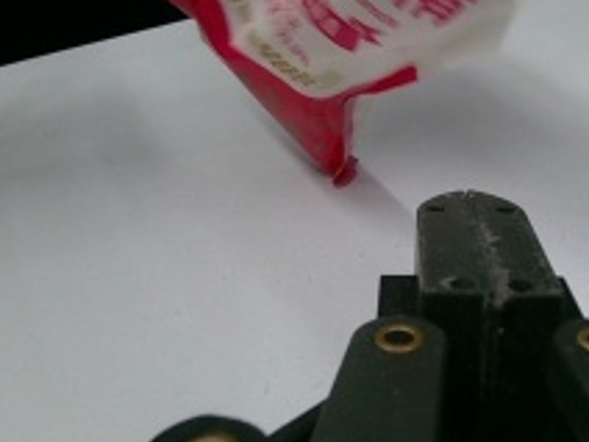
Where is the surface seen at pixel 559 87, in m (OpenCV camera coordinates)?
(0.155, -0.079, 0.332)

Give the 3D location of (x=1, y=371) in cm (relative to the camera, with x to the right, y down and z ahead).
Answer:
(-10.4, 5.4, 24.4)

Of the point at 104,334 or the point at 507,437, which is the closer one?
the point at 507,437

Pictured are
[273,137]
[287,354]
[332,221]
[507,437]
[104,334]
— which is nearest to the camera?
[507,437]

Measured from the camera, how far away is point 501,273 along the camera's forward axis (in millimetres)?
81

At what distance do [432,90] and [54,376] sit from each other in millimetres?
240

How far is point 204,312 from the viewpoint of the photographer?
0.246 m

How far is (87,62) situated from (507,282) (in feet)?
1.380

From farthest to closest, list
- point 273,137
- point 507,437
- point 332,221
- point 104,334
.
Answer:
point 273,137 > point 332,221 > point 104,334 > point 507,437

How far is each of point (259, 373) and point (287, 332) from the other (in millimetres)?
19

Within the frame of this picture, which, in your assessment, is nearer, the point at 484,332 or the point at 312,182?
the point at 484,332

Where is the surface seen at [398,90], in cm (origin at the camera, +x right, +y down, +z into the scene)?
(6.2, -7.8, 35.4)

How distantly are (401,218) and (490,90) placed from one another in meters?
0.124

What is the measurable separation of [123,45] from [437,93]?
0.240 metres

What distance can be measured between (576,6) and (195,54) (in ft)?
0.907

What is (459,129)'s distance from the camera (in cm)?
31.5

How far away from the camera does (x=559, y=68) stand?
34.8cm

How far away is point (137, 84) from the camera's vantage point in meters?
0.406

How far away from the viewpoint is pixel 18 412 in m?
0.228

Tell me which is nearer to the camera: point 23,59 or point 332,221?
point 332,221

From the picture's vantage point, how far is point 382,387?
64 millimetres

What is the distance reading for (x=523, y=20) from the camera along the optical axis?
403mm

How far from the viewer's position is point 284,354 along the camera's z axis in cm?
22.4
